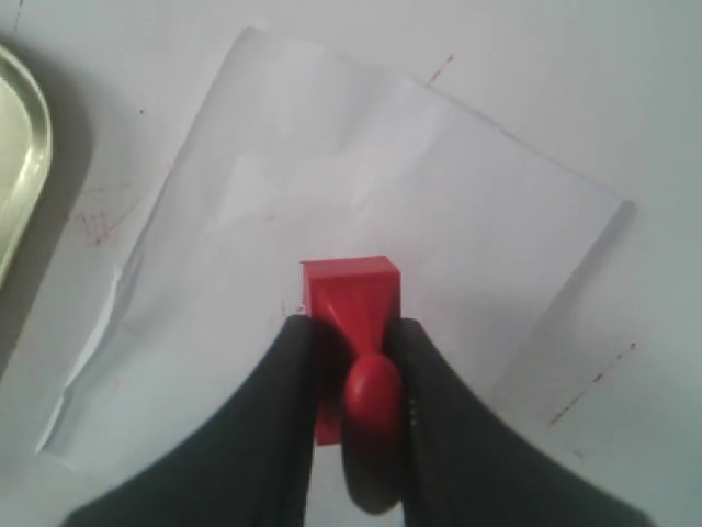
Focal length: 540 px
Operator: Let me know the depth of the spot at pixel column 75, row 486.
Robot: 6.5 inches
Operator: Pick the nearer of the spot at pixel column 550, row 412 and the spot at pixel column 263, row 432.
Robot: the spot at pixel column 263, row 432
Operator: Looking at this photo, what's the depth of the spot at pixel column 194, row 296?
Robot: 6.3 inches
Operator: What's the range from the camera to the spot at pixel column 68, row 166?
Robot: 5.9 inches
Operator: Guess how far the spot at pixel column 430, row 427 is from the lens.
Robot: 3.2 inches
